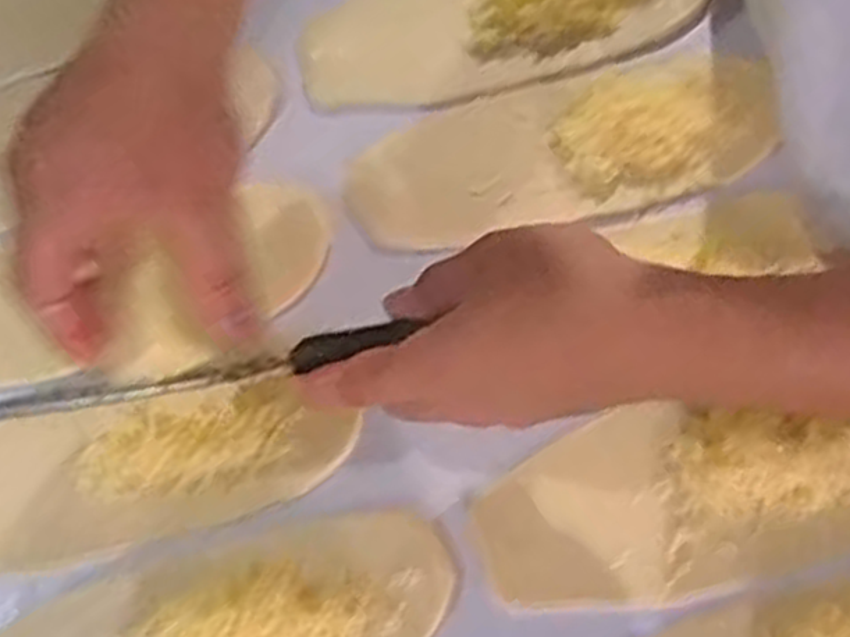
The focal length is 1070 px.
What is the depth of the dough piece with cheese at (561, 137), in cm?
55.4
